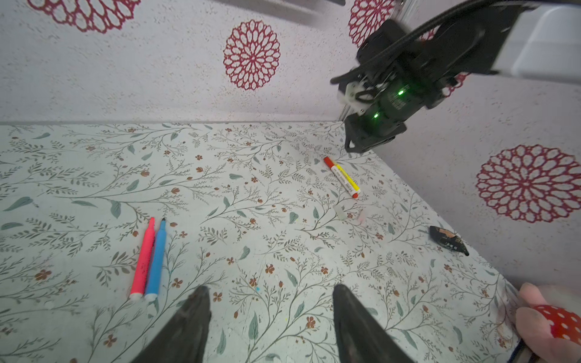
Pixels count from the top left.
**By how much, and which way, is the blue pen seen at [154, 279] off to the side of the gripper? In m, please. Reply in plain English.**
About 0.17 m left, I think.

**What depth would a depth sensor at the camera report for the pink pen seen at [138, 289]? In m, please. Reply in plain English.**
Somewhere near 0.27 m.

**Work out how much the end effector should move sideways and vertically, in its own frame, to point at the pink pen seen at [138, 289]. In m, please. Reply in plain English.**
Shift 0.18 m left and 0.16 m down.

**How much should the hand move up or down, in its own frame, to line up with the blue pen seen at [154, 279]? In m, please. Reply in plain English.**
Go 0.16 m down.

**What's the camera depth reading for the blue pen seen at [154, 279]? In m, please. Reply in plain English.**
Roughly 0.29 m.

